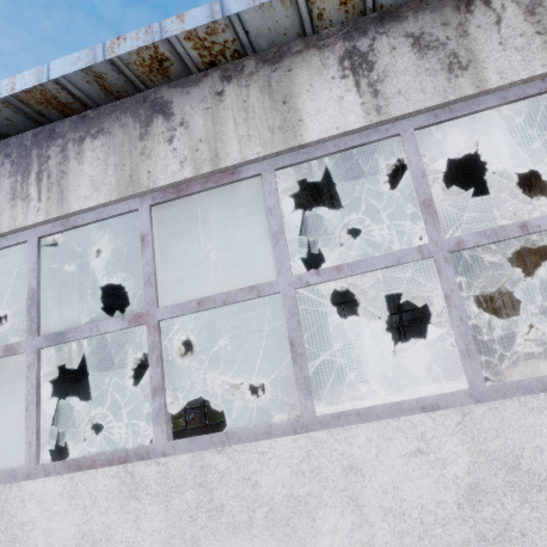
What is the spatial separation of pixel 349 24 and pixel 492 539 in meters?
3.78

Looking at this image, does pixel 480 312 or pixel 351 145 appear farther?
pixel 480 312

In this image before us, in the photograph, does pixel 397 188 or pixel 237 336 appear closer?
pixel 397 188

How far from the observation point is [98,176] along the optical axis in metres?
3.56

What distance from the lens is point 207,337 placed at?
52.4ft

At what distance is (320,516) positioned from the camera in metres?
2.22

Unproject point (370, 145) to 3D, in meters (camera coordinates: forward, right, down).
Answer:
(2.97, 0.76, -0.98)

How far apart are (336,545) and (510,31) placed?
3709 mm

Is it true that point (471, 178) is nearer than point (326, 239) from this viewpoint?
Yes

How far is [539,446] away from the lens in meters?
1.97

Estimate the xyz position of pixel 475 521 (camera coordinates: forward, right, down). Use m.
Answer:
(1.96, 1.15, 1.41)

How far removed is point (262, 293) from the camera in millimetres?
2840

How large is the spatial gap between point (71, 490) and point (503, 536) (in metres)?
2.86

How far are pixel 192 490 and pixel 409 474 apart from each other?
1.42m

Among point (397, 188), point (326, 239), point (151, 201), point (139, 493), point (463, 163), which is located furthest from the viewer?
point (326, 239)

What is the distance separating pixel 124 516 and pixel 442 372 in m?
16.8

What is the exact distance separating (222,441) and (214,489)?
0.30 metres

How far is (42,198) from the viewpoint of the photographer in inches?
145

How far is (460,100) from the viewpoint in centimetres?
277

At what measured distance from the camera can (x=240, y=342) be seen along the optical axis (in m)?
17.2

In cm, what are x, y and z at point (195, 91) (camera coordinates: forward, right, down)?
(351, -64, -154)

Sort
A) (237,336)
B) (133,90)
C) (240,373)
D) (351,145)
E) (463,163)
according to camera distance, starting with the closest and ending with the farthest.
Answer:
(351,145), (133,90), (463,163), (237,336), (240,373)

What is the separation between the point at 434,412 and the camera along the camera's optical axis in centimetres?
219
